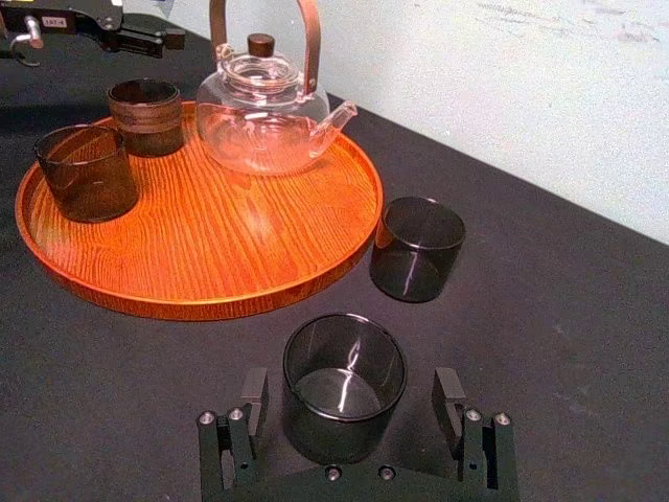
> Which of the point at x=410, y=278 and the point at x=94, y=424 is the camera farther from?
the point at x=410, y=278
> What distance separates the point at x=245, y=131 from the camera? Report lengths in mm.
~395mm
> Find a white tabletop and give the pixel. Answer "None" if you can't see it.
None
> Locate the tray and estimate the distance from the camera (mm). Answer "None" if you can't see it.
x=208, y=305, 281mm
